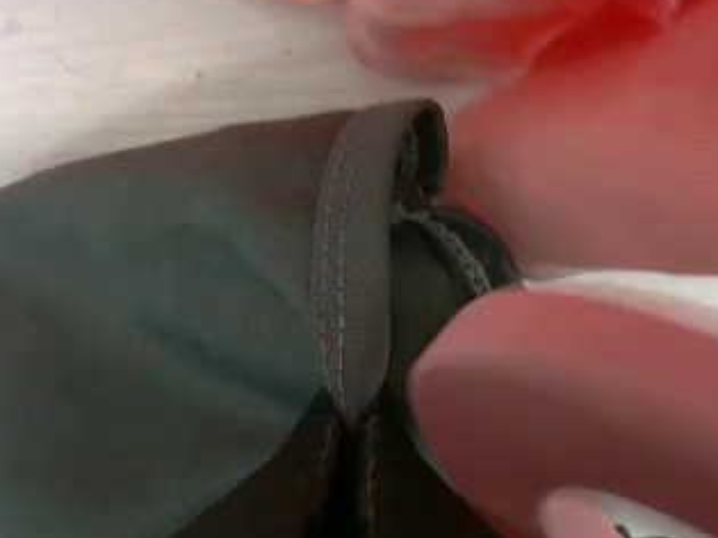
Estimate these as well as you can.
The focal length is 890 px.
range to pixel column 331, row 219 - 142 millimeters
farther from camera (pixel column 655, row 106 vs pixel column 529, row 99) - pixel column 529, row 99
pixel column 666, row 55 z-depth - 166 millimeters
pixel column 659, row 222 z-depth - 164 millimeters
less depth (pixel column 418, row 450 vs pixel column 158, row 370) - pixel column 418, row 450
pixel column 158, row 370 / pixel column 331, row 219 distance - 42 millimeters
